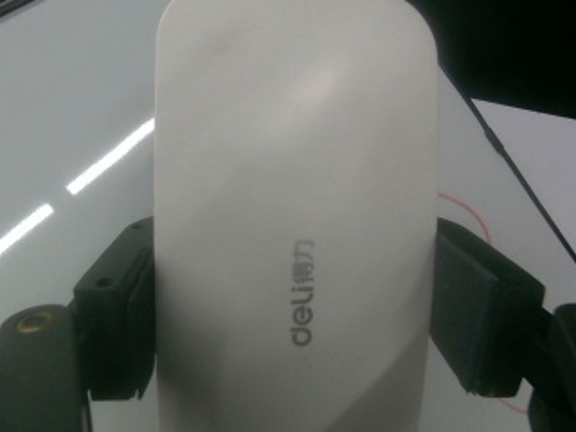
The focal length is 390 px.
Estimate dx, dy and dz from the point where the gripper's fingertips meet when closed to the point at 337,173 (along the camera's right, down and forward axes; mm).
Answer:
(11, -16, -30)

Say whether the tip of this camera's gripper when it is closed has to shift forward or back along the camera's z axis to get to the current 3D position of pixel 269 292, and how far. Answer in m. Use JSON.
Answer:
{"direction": "back", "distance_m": 0.031}

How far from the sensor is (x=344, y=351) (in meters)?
0.086

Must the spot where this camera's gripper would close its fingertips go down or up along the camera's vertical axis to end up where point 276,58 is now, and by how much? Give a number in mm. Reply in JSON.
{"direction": "up", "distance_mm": 40}

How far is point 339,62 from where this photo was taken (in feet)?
0.272

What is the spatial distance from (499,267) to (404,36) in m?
0.051

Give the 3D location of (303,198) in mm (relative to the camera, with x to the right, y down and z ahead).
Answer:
(3, -4, 83)

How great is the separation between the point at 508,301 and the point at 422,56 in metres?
0.052

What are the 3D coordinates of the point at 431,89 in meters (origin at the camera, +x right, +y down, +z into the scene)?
(0.030, -0.027, 0.087)

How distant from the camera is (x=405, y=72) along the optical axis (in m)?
0.086

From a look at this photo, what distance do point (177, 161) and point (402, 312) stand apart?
0.192 feet

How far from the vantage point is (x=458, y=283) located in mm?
81

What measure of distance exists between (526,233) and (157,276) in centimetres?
18.4

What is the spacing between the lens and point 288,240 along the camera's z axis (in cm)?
8.3

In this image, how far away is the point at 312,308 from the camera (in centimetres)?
8.4

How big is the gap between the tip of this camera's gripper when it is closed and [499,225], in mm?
129

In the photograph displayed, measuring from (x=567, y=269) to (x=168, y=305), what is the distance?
20.3 cm

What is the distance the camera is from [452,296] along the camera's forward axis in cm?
8.2

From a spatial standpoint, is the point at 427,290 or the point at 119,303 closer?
the point at 119,303

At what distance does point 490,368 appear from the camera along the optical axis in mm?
73

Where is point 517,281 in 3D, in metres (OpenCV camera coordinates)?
(0.039, 0.011, 0.071)

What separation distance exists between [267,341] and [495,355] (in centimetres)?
4.3

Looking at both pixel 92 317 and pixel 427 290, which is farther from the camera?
pixel 427 290

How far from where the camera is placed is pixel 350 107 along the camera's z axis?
84 mm
